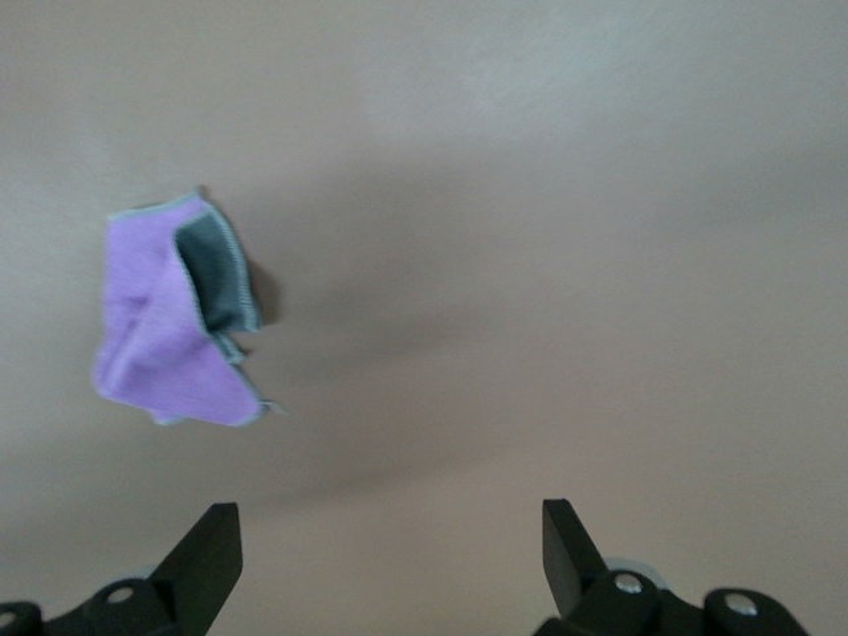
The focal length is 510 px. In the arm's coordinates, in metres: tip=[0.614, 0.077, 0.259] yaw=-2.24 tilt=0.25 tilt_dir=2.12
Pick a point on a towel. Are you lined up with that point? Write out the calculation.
Towel: at (178, 284)
Going straight down, the gripper lands at: (438, 280)
Gap right in the picture ≈ -0.200 m
Gap up in the picture ≈ 0.005 m
Picture right, in the arm's axes = (cos(yaw), sin(yaw)) = (cos(-2.24), sin(-2.24)) = (-0.620, -0.784)
Picture up, in the arm's axes = (-sin(yaw), cos(yaw)) = (0.784, -0.620)
Move = gap right * picture right + gap up * picture up = -0.200 * (-0.620, -0.784) + 0.005 * (0.784, -0.620) = (0.128, 0.154) m
Target = tip + move = (0.614, 0.077) + (0.128, 0.154) = (0.742, 0.231) m
Distance to move = sqrt(0.128^2 + 0.154^2) = 0.200 m
Lined up (within 0.02 m)? 0.200 >= 0.02, so no
